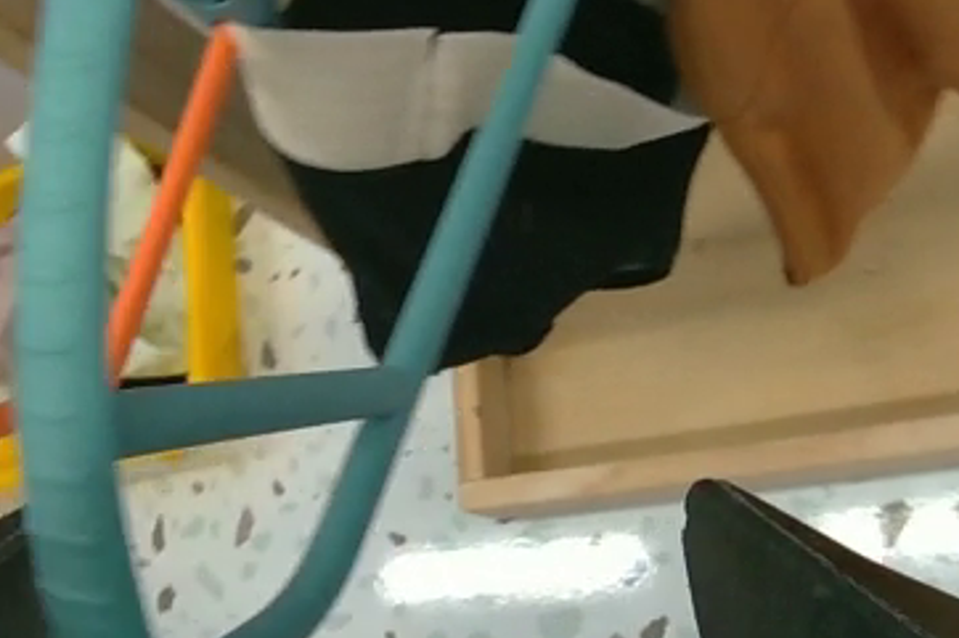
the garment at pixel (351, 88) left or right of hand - left
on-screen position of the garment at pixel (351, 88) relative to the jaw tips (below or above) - above
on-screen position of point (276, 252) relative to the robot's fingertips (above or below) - above
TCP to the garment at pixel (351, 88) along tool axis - 13 cm
